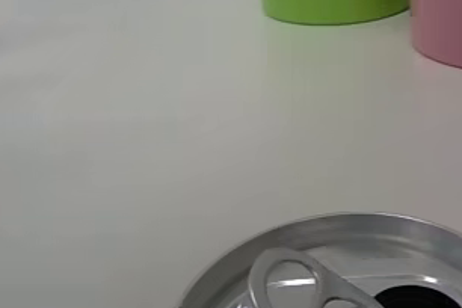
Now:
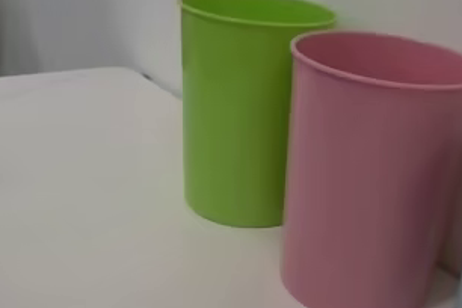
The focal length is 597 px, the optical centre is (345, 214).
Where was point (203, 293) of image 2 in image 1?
[340, 77]
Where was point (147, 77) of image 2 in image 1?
out of view
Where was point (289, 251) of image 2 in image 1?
[435, 5]
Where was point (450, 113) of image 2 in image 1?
out of view
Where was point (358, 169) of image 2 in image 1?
out of view
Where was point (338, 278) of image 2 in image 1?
out of view
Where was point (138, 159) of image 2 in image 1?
out of view
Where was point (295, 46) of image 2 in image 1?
out of view
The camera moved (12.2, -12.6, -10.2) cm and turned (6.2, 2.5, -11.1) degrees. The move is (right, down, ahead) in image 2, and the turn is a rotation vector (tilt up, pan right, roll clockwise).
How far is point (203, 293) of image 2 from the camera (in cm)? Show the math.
Match in image 1: (340, 77)
Lens distortion: small
With the camera's turn undone = (340, 77) rotated by (-6.2, -2.5, 11.1) degrees = (334, 142)
Shift in y = 142 - 293 = -151 px
Pixels from centre = 142 - 214 = -72 px
Depth = (focal length × move down - pixels from centre × move ahead) / shift = (597 × (-12.6) - (-72) × (-10.2)) / (-151) = (-7522.2 - 734.4) / (-151) = -8256.6 / (-151) = 54.7 cm
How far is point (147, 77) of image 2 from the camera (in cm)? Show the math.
Match in image 1: out of view, so can't triangulate
Estimated depth ≈ 104.1 cm
